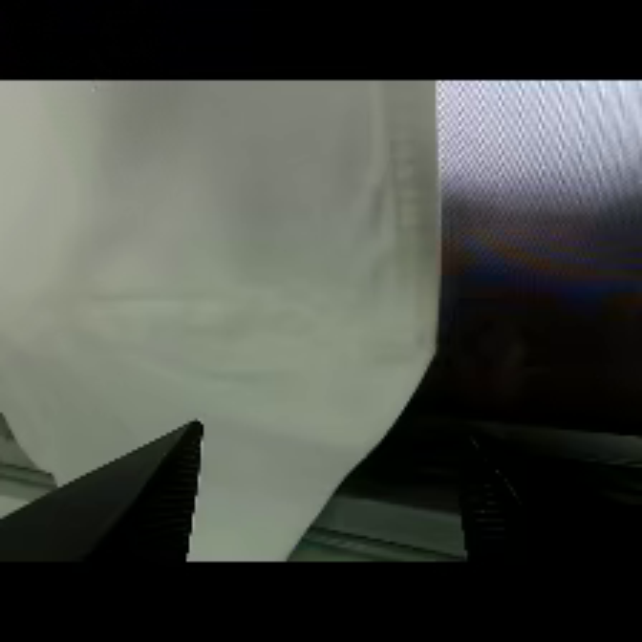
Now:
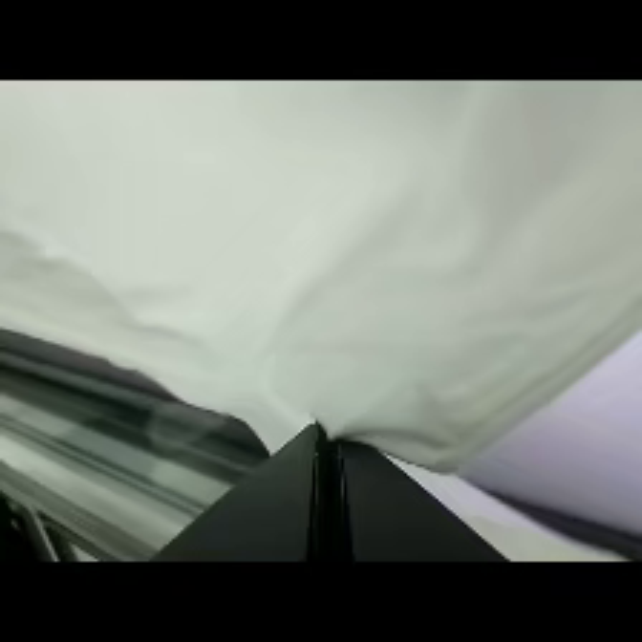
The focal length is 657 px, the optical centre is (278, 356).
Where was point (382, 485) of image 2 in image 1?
on the gripper
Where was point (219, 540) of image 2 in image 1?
on the gripper
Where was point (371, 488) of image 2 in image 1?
on the gripper
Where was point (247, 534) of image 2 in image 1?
on the gripper
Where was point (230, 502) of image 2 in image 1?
on the gripper
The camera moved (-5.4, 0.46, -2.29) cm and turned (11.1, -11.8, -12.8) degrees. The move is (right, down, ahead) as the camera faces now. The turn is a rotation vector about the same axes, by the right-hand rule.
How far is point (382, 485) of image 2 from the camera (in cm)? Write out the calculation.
Match in image 1: it moves with the camera, so can't triangulate
Depth by eye ≈ 13.2 cm
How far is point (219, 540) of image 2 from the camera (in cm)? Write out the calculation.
Match in image 1: it moves with the camera, so can't triangulate
Depth by eye ≈ 10.8 cm
